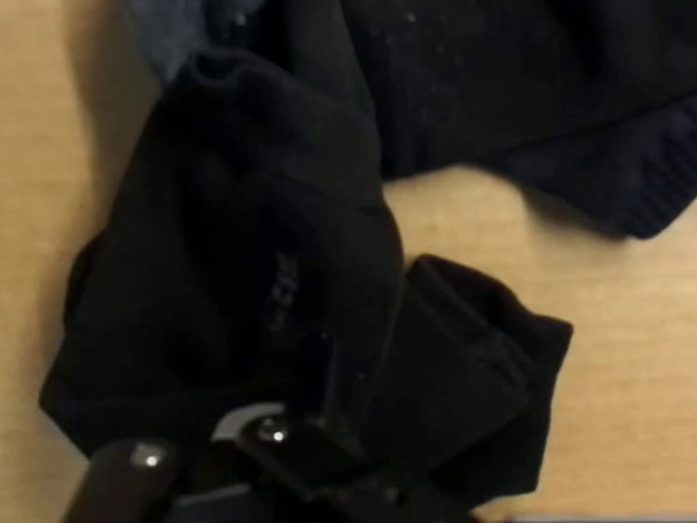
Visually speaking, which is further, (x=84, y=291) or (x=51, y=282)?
(x=51, y=282)

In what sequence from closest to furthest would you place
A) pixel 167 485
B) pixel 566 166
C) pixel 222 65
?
pixel 167 485, pixel 222 65, pixel 566 166

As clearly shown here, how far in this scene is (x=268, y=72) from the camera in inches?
6.64

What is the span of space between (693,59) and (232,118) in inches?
4.71

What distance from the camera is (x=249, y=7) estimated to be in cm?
18.7

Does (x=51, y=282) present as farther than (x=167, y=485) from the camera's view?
Yes

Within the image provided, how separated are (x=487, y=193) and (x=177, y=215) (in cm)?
8.5

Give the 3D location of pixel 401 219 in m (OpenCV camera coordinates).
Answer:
(0.016, -0.012, 0.204)

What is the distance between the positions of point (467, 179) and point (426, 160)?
0.049 feet

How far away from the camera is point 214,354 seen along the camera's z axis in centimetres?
18.3

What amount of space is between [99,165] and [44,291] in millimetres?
40

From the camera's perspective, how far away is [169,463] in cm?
10.7

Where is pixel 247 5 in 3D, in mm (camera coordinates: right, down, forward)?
(-25, -65, 187)

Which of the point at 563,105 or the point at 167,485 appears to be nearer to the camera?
the point at 167,485

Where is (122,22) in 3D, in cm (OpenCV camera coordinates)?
(-6.0, -6.4, 19.9)

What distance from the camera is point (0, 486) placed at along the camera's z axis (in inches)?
8.58

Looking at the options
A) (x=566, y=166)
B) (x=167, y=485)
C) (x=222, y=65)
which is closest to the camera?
(x=167, y=485)

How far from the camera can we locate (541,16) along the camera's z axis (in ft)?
0.612

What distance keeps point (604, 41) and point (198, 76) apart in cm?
10.4

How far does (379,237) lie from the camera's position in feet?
0.569

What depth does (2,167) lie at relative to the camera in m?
0.206

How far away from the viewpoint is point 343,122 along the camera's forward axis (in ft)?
0.576
